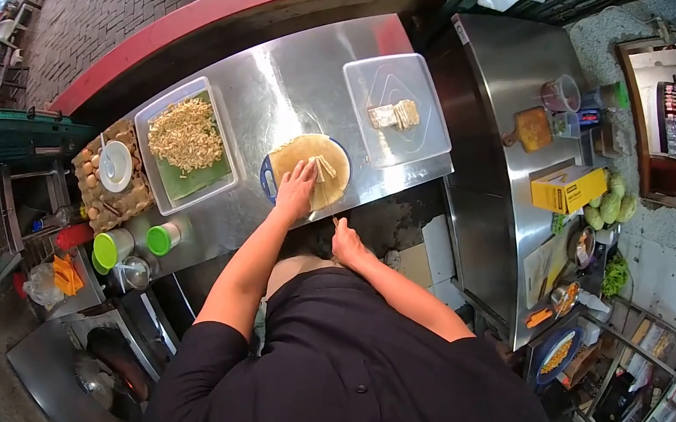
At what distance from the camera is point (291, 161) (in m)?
0.753

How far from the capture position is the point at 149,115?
2.253 ft

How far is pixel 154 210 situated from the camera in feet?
2.476

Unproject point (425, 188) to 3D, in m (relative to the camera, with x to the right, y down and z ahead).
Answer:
(0.540, -0.138, 1.574)

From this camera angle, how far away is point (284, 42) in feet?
2.295

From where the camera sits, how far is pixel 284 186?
0.689 meters

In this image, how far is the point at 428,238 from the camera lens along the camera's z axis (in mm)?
1674

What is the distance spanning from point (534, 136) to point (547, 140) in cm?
10.0

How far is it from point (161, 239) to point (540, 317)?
1580mm

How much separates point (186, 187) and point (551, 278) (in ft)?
4.942

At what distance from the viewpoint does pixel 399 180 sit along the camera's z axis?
0.819m

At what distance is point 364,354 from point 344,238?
417mm

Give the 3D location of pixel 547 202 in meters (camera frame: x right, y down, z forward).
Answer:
(0.770, -0.037, 0.755)

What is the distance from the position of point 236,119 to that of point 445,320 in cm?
75.0

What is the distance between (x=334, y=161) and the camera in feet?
2.510

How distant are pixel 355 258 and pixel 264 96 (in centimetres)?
53.6

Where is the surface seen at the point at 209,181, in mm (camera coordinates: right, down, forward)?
(-395, -93, 745)

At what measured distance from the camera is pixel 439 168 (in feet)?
2.693
